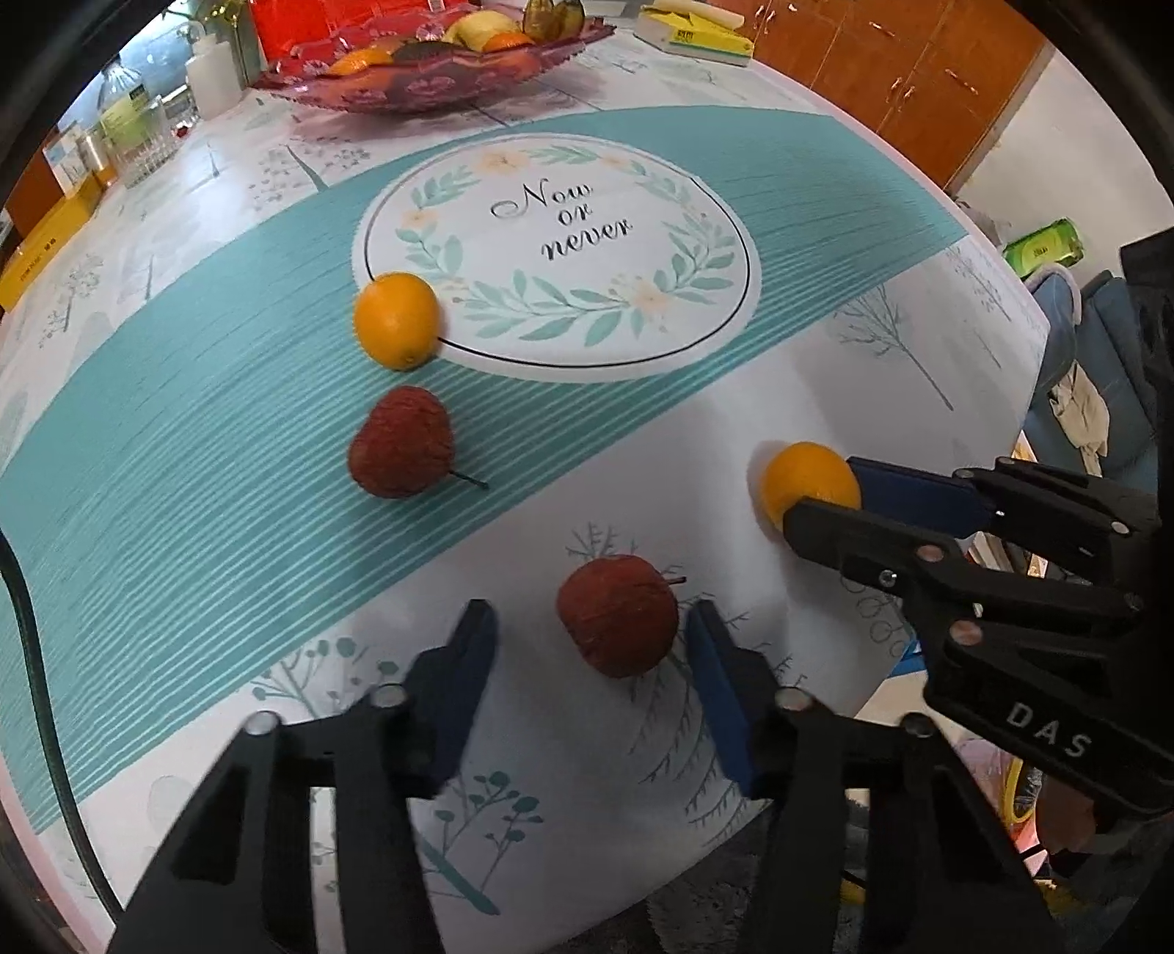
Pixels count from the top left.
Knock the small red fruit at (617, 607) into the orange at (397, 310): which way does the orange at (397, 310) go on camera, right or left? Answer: Left.
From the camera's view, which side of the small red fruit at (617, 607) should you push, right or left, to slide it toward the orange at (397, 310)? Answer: Right.
